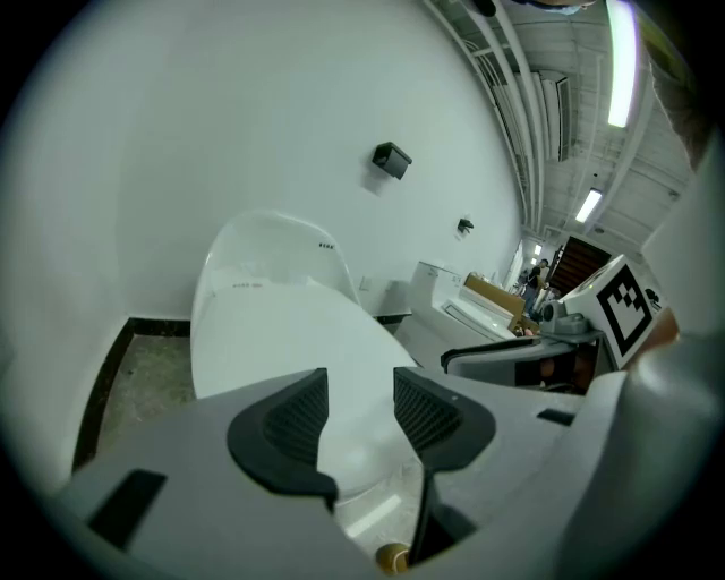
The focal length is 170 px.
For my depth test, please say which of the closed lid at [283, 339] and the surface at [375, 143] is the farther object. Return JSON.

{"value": "surface at [375, 143]"}

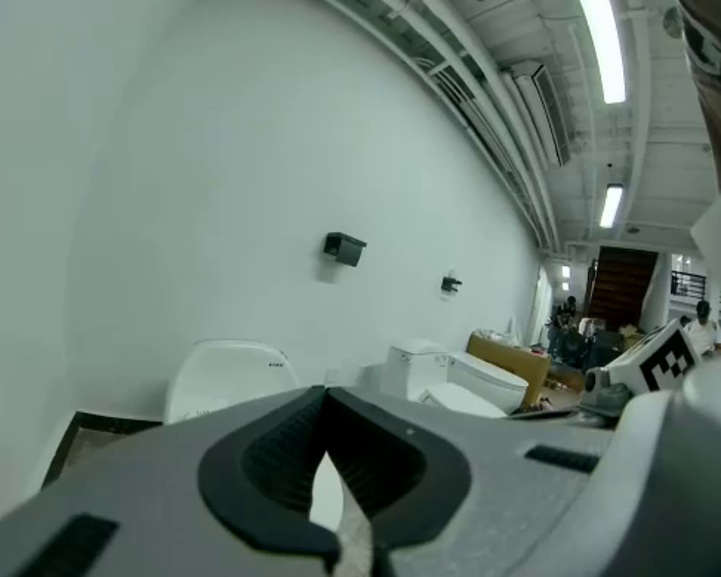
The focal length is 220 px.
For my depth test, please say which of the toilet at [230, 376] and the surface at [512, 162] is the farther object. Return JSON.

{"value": "surface at [512, 162]"}

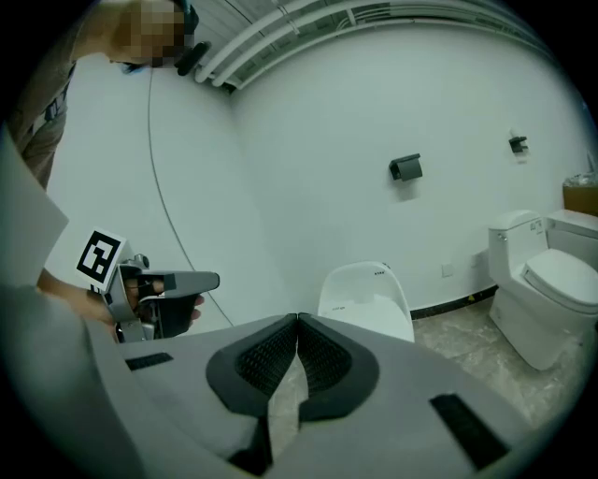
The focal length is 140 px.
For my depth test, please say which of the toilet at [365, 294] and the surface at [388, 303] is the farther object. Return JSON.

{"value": "toilet at [365, 294]"}

